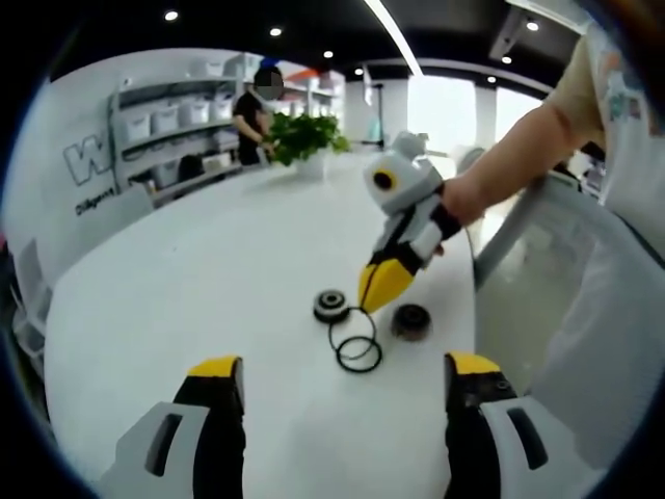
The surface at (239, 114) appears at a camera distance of 1.321 metres.
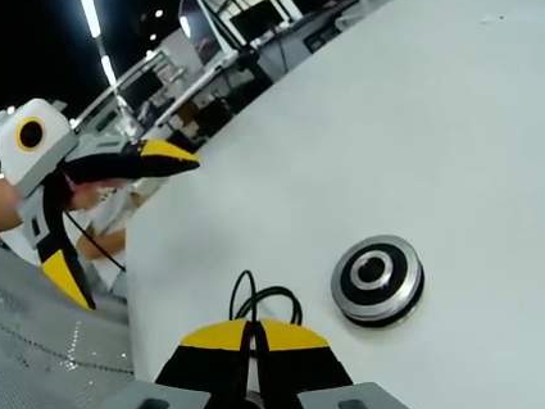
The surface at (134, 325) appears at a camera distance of 0.214 metres.
